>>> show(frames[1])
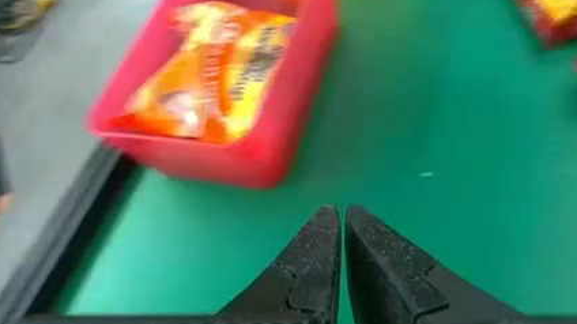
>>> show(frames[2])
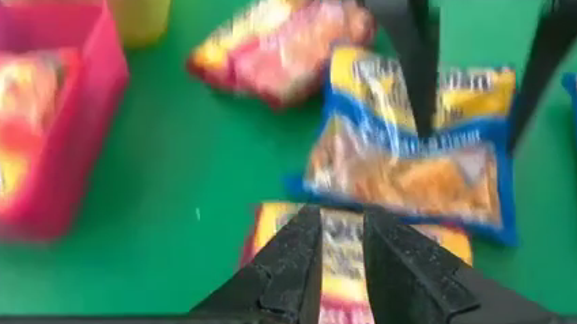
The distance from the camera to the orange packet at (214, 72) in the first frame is 0.304 m.
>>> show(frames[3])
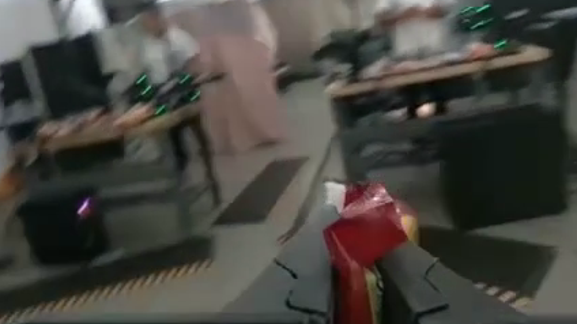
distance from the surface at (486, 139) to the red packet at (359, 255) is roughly 2.283 m
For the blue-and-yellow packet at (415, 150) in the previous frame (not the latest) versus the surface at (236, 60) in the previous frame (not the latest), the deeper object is the surface at (236, 60) in the previous frame (not the latest).
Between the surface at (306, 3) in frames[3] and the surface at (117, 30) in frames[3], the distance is 1.615 m.
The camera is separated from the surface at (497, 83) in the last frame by 2.578 m.
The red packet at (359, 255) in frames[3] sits 0.083 m from the camera.
